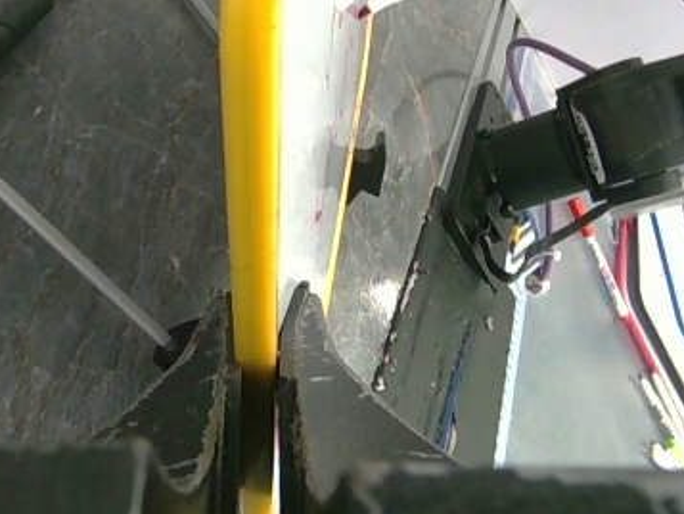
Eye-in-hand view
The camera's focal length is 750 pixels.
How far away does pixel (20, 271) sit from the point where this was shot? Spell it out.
two hundred nineteen millimetres
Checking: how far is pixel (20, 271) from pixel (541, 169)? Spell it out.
three hundred ninety-five millimetres
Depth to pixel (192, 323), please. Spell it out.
two hundred seventy-two millimetres
